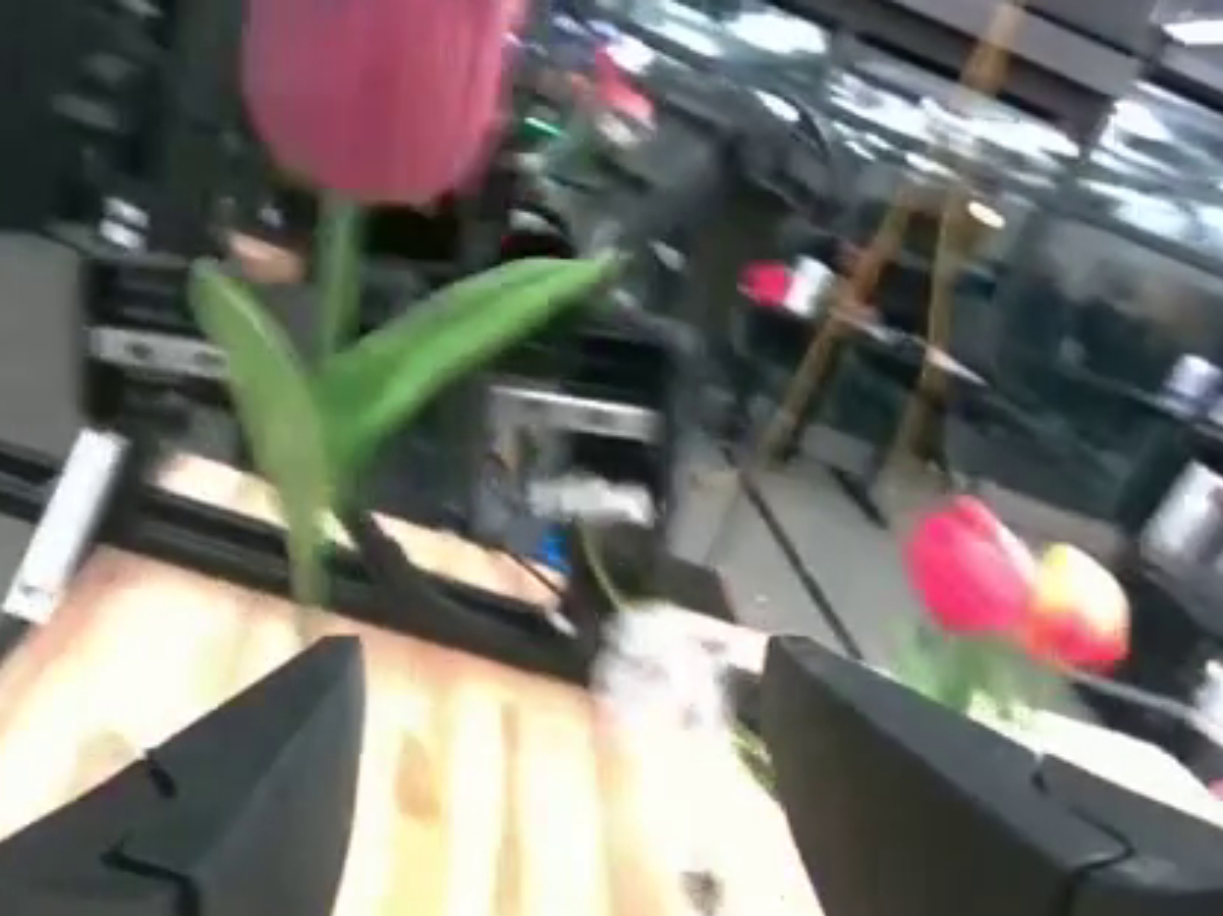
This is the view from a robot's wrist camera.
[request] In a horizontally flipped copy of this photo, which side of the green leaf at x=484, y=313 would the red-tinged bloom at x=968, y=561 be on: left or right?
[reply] left
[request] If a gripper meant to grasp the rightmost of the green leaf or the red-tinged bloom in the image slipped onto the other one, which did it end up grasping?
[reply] the green leaf
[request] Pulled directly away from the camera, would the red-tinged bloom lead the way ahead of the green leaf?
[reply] yes
